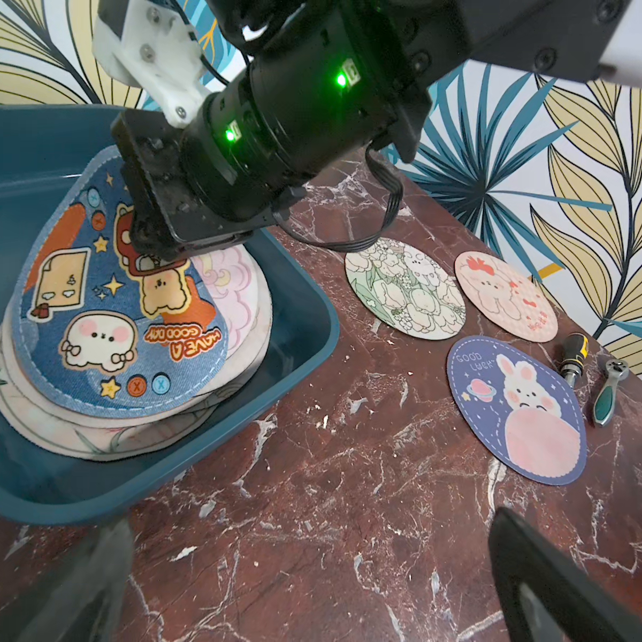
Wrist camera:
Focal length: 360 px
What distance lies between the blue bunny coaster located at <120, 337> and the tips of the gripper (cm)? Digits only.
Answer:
22.3
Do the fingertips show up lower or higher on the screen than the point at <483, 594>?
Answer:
higher
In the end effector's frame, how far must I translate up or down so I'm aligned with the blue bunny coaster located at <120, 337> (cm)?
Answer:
down: 4.3
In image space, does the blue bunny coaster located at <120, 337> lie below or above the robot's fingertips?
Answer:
above
